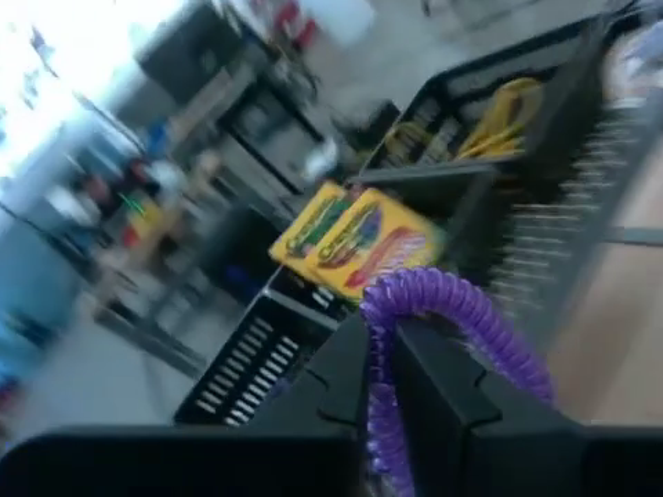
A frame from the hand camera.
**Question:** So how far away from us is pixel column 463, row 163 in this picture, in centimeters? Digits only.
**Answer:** 26

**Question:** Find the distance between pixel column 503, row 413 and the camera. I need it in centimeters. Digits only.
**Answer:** 6

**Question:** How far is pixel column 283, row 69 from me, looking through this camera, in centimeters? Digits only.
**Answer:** 344

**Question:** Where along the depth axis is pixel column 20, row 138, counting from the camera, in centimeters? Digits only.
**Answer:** 289

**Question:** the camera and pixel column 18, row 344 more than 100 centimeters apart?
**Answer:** Yes

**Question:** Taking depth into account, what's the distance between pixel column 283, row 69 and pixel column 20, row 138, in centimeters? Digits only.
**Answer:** 185

